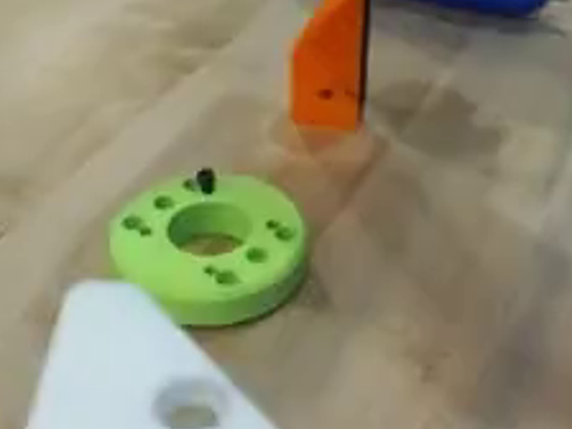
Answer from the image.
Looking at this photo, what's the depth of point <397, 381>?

37.6 centimeters

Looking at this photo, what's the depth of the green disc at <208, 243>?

43.5 centimeters

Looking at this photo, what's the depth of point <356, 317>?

40.5 centimeters

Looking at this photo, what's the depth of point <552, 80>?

56.6 centimeters

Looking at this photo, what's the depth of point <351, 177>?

48.6 centimeters

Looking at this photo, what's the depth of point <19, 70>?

57.1 centimeters

